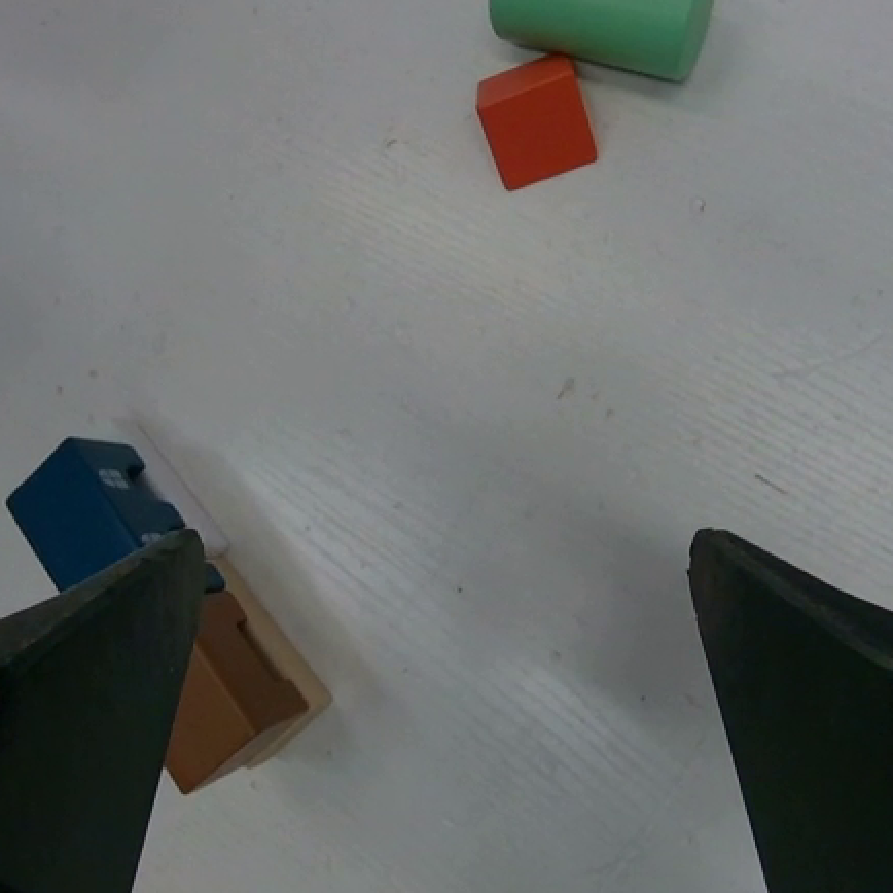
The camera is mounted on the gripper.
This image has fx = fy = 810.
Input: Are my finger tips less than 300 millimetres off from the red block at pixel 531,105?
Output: Yep
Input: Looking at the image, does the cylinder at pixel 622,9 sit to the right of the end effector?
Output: Yep
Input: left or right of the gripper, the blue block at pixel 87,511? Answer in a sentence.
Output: To line up with the blue block at pixel 87,511, the gripper must shift left.
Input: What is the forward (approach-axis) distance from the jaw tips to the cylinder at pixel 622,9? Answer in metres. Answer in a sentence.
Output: Ignoring sideways offset, the cylinder at pixel 622,9 is ahead of the fingertips along the gripper's axis by 0.145 metres.
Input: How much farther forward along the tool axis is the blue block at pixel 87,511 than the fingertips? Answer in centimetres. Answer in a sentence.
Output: Along the tool axis, the blue block at pixel 87,511 sits beyond the tool tip by 4.6 centimetres.
